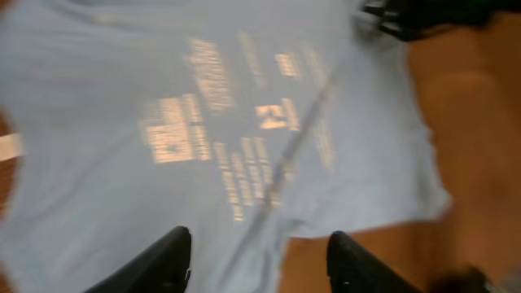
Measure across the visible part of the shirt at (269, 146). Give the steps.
Actual span ≈ 66.7 cm
Edge pixels: (23, 146), (431, 146)
Span in pixels = 431 - 23 = 408 px
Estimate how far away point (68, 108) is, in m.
0.316
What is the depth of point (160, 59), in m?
0.376
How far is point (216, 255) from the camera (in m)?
0.336
